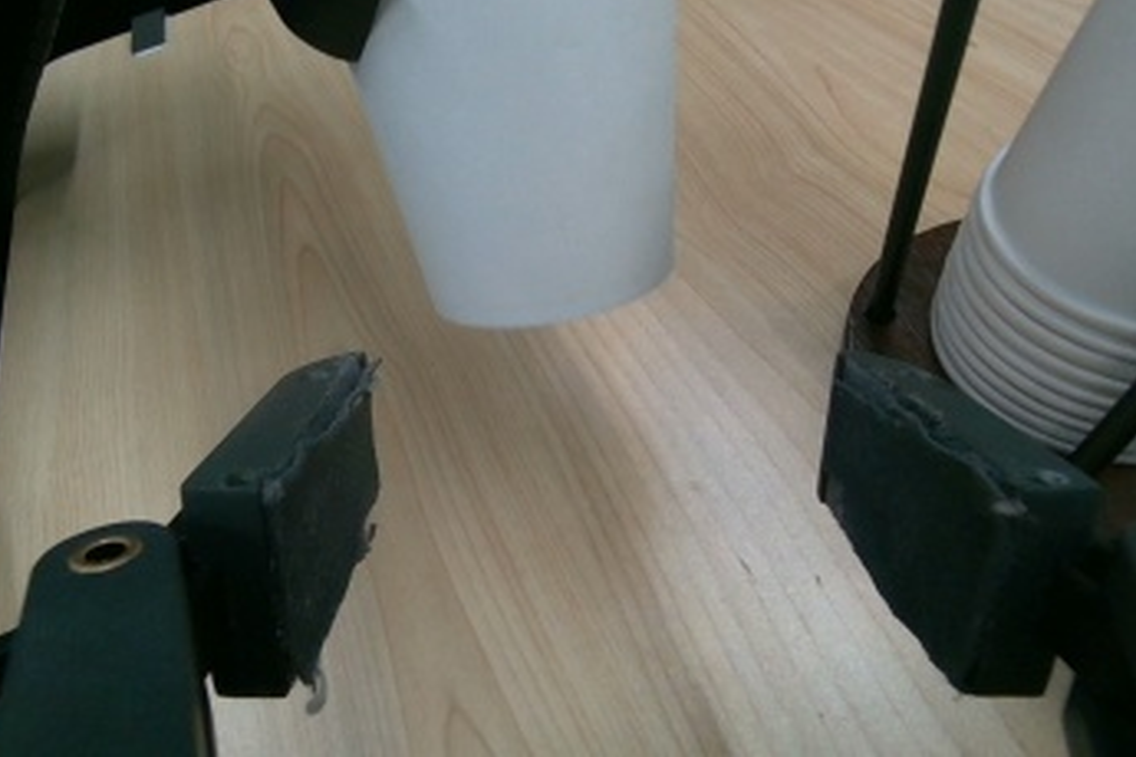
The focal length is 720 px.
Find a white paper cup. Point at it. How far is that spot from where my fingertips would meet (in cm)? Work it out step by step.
Where the fingertips would meet: at (598, 403), depth ~ 11.2 cm
White paper cup: at (515, 67), depth ~ 11.3 cm
Ahead = object depth - fingertip depth = 11.3 - 11.2 = 0.1 cm
Right of the fingertips ~ -1.3 cm
Down from the fingertips ~ -5.3 cm
Straight-line distance = sqrt(ahead**2 + right**2 + down**2) = sqrt(0.1**2 + (-1.3)**2 + (-5.3)**2) = 5.5 cm
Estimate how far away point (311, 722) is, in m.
0.17
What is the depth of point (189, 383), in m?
0.25
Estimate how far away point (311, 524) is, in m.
0.07
